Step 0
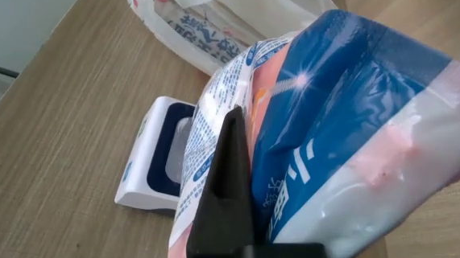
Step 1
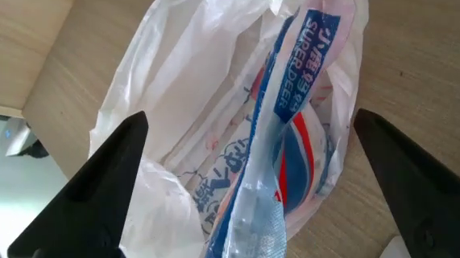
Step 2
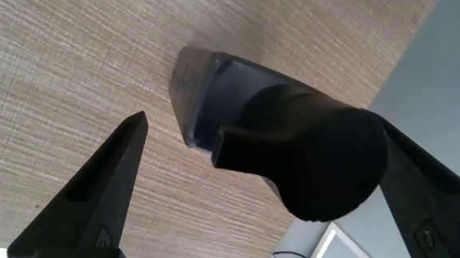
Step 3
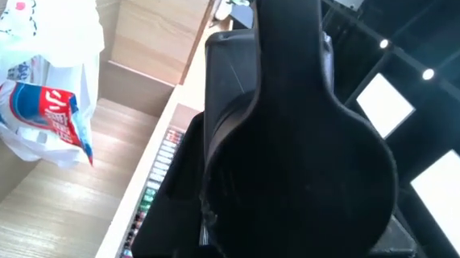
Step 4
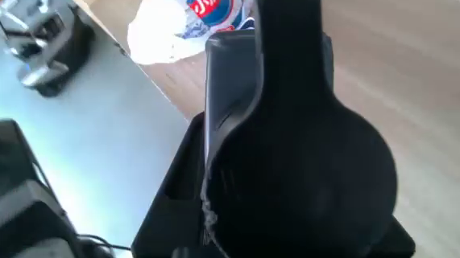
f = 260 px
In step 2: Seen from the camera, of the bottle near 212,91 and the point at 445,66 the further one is the point at 445,66.
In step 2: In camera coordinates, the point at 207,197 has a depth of 21.5 centimetres.
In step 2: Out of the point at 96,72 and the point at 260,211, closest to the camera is the point at 96,72.
